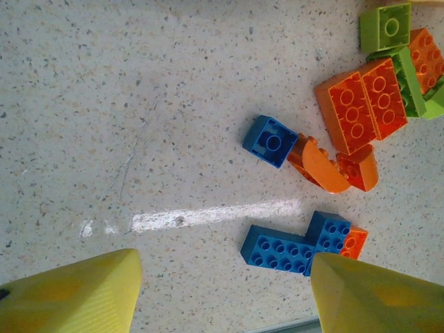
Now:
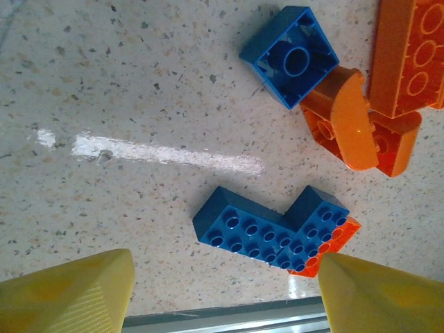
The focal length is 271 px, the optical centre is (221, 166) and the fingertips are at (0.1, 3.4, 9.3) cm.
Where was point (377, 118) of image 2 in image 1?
[344, 156]
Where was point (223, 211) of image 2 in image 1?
[257, 240]
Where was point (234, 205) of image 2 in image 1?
[264, 234]
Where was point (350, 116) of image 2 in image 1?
[316, 162]
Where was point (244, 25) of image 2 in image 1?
[241, 130]
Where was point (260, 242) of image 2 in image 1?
[290, 257]
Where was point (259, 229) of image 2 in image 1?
[286, 247]
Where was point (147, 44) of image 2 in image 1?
[192, 154]
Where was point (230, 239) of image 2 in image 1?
[268, 259]
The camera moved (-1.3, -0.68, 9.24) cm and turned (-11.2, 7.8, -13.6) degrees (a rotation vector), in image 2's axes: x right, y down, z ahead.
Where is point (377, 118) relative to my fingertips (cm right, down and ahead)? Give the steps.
In image 1: (344, 156)
Lens distortion: small
Corrected for the turn = (344, 156) rotated by (11.2, -7.8, 13.6) degrees = (309, 129)
Disparity in x = 309 - 377 = -68 px
Pixels from centre = 309 - 221 = 88 px
Depth = (focal length * move right - pixels from centre * move ahead) / disparity = (271 * (-1.3) - 88 * 9.24) / (-68) = (-352.3 - 813.12) / (-68) = -1165.42 / (-68) = 17.1 cm
Right of the camera = (x - centre x) * depth / focal length = (377 - 221) * 17.1 / 271 = 9.8 cm
Down from the camera = (y - centre y) * depth / focal length = (118 - 166) * 17.1 / 271 = -3.0 cm
From the fingertips = (right, down, depth) - fingertips = (9.8, -3.0, 17.1) - (0.1, 3.4, 9.3) = (9.7, -6.4, 7.8) cm
Is that point where the fingertips would close? no
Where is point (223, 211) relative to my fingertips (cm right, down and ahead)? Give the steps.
In image 1: (257, 240)
Lens distortion: small
Corrected for the turn = (257, 240) rotated by (11.2, -7.8, 13.6) degrees = (208, 187)
Disparity in y = 187 - 211 = -24 px
Pixels from centre = 187 - 166 = 21 px
Depth = (focal length * move down - pixels from centre * move ahead) / disparity = (271 * (-0.68) - 21 * 9.24) / (-24) = (-184.28 - 194.04) / (-24) = -378.32 / (-24) = 15.8 cm
Right of the camera = (x - centre x) * depth / focal length = (223 - 221) * 15.8 / 271 = 0.1 cm
Down from the camera = (y - centre y) * depth / focal length = (211 - 166) * 15.8 / 271 = 2.6 cm
From the fingertips = (right, down, depth) - fingertips = (0.1, 2.6, 15.8) - (0.1, 3.4, 9.3) = (0.0, -0.8, 6.5) cm
Is that point where the fingertips would close? no
